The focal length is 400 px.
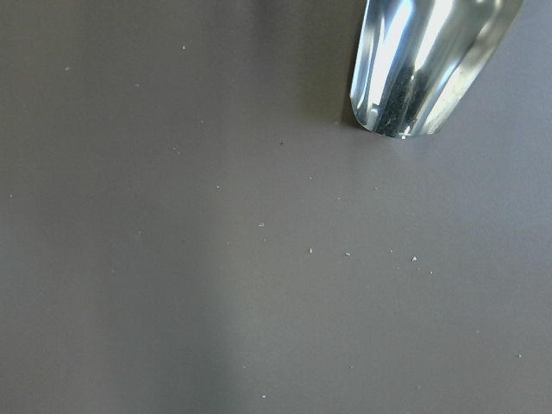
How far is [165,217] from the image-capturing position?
0.297 meters

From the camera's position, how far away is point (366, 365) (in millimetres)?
316

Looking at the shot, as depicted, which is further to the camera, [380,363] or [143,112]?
[380,363]

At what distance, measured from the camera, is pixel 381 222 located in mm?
304

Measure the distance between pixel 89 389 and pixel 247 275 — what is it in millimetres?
152

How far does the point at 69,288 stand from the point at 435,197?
285 millimetres

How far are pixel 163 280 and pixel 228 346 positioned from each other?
0.236ft

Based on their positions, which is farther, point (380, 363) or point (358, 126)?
point (380, 363)

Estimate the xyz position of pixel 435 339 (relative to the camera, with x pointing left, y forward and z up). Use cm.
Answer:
(-12.6, 31.6, -10.6)

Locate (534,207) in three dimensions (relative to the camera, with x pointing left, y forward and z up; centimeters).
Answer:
(-20.0, 30.9, -0.1)

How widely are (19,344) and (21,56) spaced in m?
0.213

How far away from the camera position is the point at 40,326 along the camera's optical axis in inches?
11.85

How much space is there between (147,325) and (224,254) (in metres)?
0.081

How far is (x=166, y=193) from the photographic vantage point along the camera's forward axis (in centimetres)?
29.5

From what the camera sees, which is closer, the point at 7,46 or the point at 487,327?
the point at 7,46

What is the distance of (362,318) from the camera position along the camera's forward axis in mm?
312

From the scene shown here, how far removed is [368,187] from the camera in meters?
0.301

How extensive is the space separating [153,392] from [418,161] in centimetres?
27.1

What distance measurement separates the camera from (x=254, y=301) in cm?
30.6

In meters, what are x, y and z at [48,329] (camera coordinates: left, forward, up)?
(0.173, 0.302, -0.094)

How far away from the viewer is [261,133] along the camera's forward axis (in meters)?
0.293
